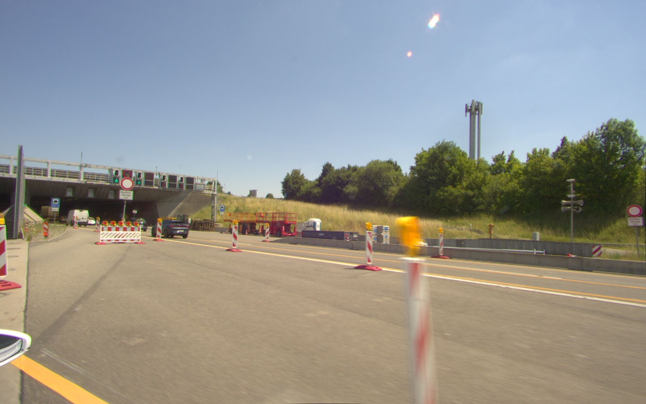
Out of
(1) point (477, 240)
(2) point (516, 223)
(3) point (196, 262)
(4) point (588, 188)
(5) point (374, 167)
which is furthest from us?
(5) point (374, 167)

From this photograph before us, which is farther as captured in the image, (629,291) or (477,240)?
(477,240)

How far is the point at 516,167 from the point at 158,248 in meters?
45.4

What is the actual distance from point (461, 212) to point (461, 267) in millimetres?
35297

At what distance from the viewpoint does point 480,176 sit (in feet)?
153

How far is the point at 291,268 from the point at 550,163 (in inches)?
1612

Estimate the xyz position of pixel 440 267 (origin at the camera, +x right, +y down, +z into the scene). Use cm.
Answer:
(472, 227, 1326)

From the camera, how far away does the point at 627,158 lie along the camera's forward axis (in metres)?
33.5

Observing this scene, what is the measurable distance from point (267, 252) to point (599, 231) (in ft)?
111

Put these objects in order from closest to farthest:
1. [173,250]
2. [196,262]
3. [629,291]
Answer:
[629,291], [196,262], [173,250]

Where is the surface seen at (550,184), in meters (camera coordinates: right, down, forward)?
(27.05, -2.72, 39.28)

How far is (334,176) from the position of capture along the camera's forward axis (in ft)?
253

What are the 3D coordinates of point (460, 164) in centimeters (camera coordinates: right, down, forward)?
(2043, -625, 4911)

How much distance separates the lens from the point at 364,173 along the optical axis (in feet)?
213

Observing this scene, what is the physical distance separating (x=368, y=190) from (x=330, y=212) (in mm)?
12662

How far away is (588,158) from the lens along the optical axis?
36.2 meters

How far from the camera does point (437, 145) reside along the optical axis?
169ft

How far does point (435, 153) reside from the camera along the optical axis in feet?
167

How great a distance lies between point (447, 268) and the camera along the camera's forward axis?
508 inches

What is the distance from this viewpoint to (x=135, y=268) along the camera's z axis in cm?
1003

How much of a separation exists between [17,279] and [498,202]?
46.9 m

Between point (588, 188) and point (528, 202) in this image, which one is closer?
point (588, 188)

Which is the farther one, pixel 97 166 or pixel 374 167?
pixel 374 167
